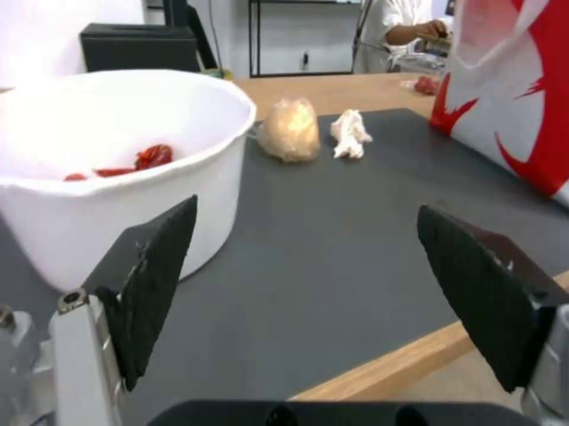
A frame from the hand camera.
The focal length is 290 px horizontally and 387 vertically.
Give the depth of the bowl at (119, 153) relative to the camera.
A. 34 cm
B. 18 cm
C. 62 cm
D. 113 cm
Answer: A. 34 cm
Could you estimate how much farther the point at (209, 103) is from the camera than the point at (448, 357)?
A. 10 cm
B. 2 cm
C. 5 cm
D. 21 cm
Answer: A. 10 cm
Is the point at (367, 21) farther from the camera than the point at (72, 42), or is it the other way around?
A. the point at (72, 42)
B. the point at (367, 21)
Answer: B. the point at (367, 21)
Give me the depth of the point at (453, 61).
A. 11 cm
B. 99 cm
C. 48 cm
D. 23 cm
Answer: C. 48 cm
How far does the point at (209, 103) sit from the bowl at (119, 153)?
A. 12 cm
B. 17 cm
Answer: A. 12 cm
